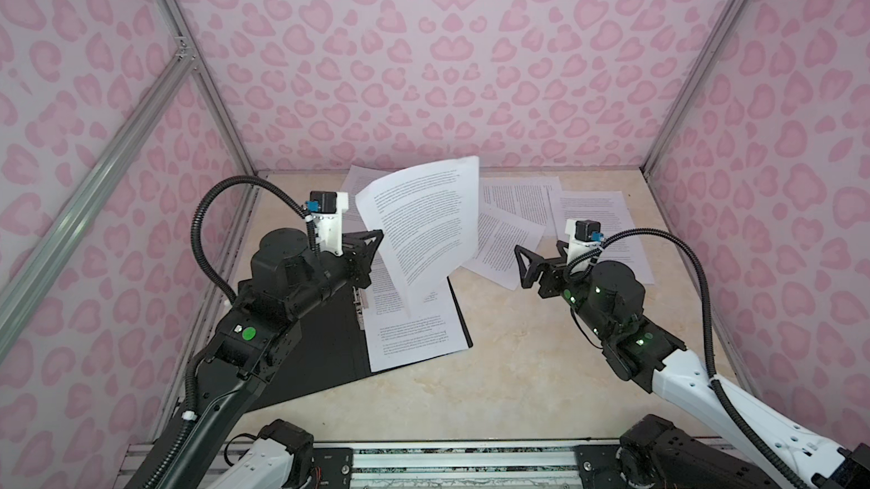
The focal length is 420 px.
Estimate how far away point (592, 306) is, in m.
0.62
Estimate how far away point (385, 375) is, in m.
0.86
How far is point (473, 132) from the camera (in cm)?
117.4
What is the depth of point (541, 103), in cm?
110.2
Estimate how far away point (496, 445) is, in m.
0.78
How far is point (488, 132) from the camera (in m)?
1.17
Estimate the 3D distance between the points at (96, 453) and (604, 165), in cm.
134.6
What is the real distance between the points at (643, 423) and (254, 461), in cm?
60.7
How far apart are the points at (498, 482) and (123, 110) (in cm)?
96.3
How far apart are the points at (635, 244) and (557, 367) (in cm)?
40.3
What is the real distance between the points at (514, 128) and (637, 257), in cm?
46.3
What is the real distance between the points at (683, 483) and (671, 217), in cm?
75.8
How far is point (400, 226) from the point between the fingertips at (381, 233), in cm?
4.2
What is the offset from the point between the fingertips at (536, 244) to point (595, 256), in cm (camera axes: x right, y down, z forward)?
5.6, 0.6, -13.5
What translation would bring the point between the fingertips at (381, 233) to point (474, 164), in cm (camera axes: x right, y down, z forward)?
14.9, -11.1, -2.3
